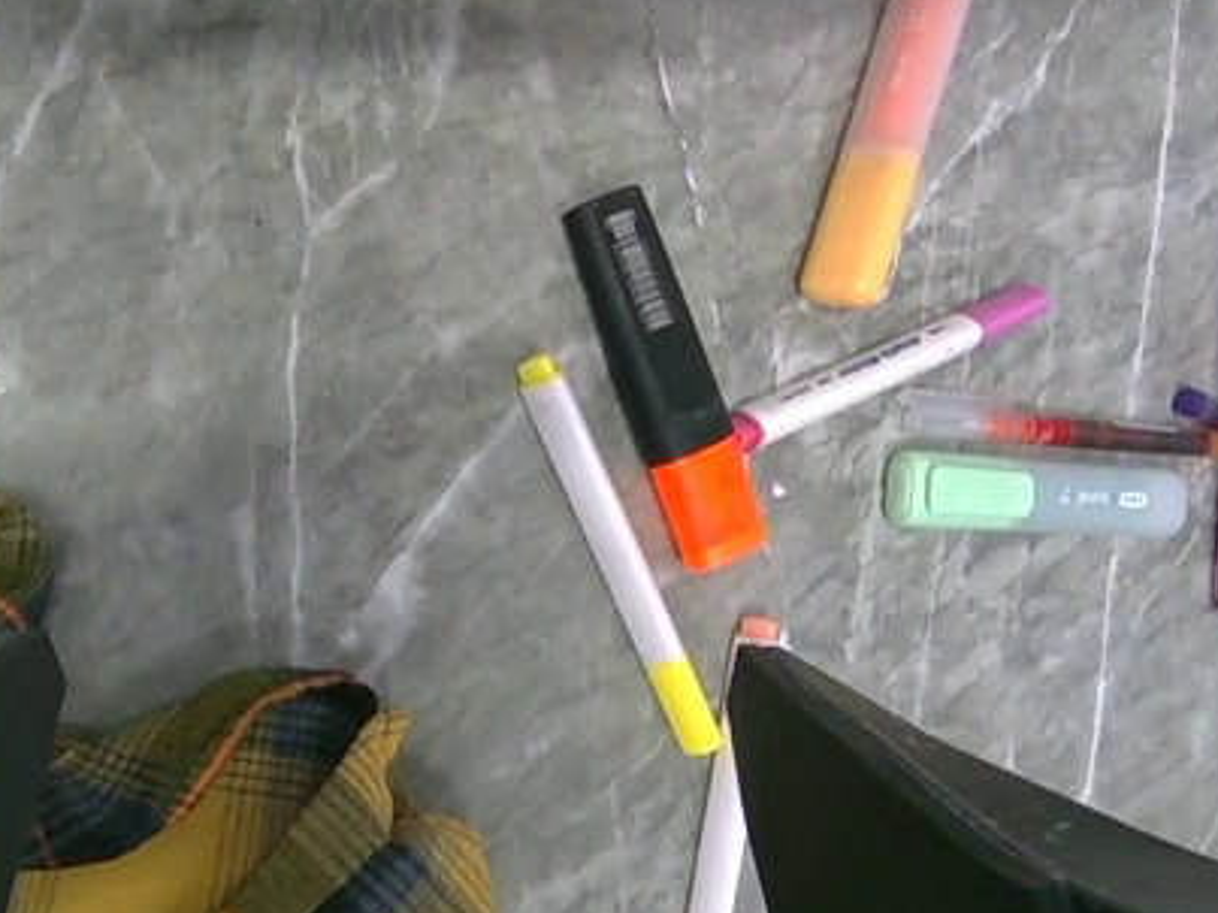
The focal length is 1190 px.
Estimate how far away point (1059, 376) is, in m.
0.39
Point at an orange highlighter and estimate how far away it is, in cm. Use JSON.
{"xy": [868, 201], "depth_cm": 33.5}
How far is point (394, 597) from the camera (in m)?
0.31
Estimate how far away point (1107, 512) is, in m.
0.38
